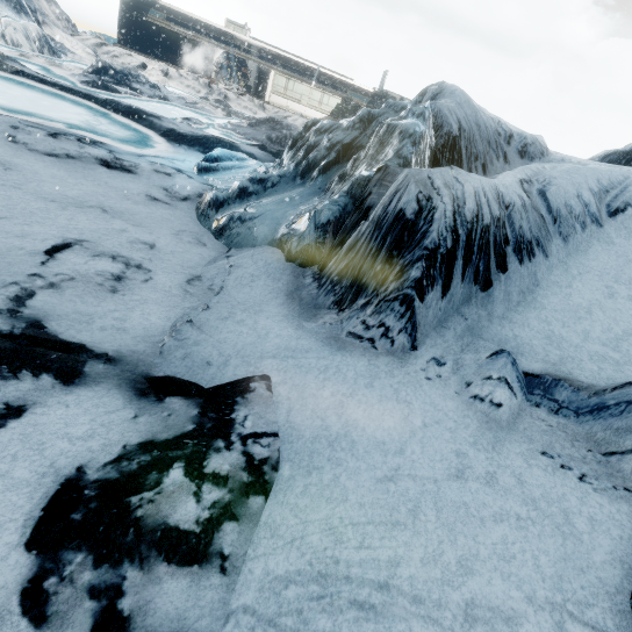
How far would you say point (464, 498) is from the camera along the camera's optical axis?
3.42 metres

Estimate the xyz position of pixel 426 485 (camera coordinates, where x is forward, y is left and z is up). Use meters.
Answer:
(3.57, -1.10, -1.66)

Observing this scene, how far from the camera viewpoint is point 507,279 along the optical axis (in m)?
5.80

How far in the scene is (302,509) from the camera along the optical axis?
342cm

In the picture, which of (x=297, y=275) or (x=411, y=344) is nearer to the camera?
(x=411, y=344)

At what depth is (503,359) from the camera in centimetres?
443

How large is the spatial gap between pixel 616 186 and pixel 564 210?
7.45ft

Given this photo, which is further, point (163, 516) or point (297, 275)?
point (297, 275)

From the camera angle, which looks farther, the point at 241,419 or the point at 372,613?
the point at 241,419

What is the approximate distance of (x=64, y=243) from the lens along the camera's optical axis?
6.91 m

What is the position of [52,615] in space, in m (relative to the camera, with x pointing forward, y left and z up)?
(2.61, 1.80, -2.05)

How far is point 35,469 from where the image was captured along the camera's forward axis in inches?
131

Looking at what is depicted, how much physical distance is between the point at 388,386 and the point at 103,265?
5253 millimetres

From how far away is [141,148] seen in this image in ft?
48.5

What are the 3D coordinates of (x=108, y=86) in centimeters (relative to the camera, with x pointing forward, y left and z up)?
(2130, 1135, 1261)

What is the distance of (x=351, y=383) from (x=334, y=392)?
259 mm

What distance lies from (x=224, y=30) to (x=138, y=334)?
42901 millimetres

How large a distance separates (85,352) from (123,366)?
50cm

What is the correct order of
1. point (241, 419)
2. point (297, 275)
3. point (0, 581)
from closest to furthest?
point (0, 581), point (241, 419), point (297, 275)

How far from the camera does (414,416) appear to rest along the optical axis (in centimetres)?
422

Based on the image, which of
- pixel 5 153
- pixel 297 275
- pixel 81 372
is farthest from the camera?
pixel 5 153

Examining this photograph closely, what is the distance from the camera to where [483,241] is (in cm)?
562

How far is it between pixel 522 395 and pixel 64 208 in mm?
9236
